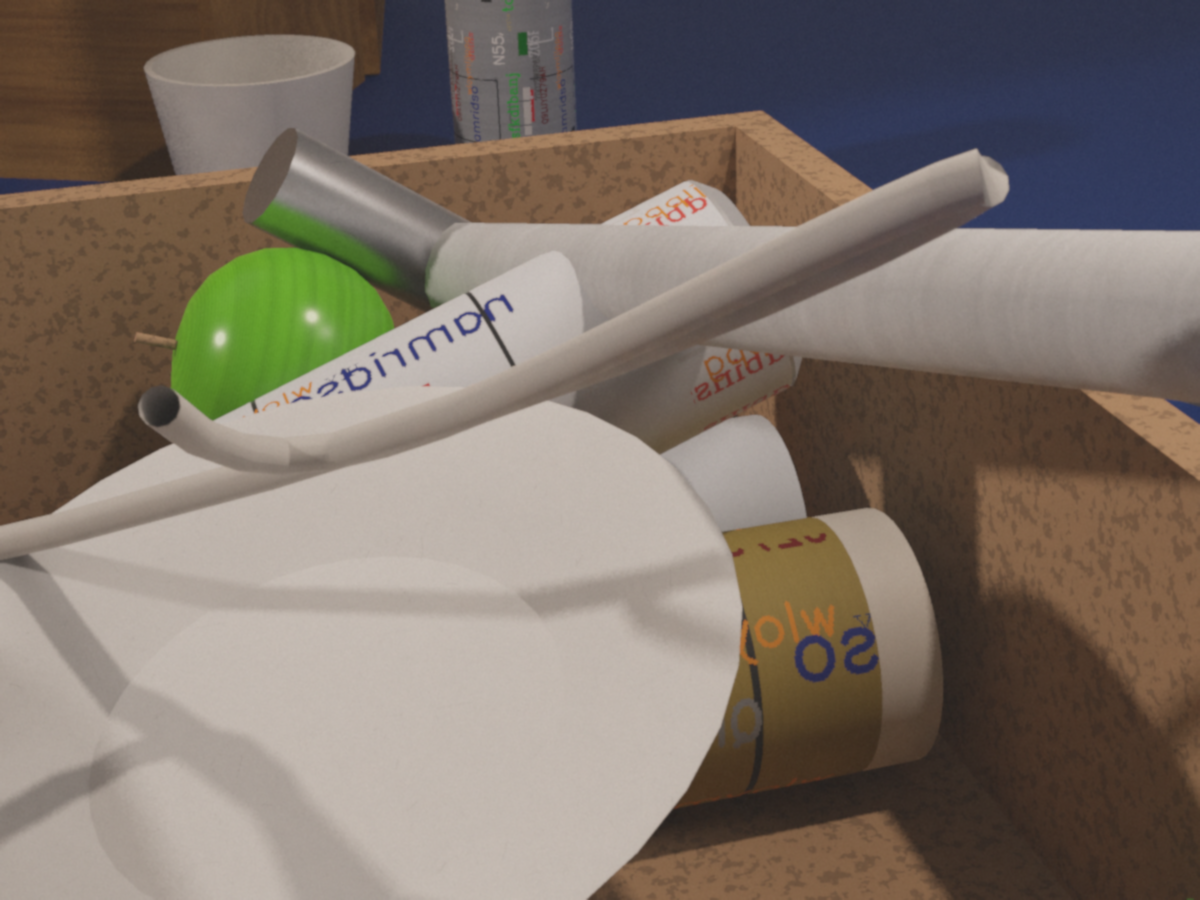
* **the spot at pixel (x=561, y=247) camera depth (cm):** 43.5
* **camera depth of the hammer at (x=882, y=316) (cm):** 32.8
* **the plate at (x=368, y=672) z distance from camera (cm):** 37.5
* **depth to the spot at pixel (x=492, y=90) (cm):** 80.8
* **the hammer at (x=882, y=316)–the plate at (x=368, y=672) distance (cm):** 12.3
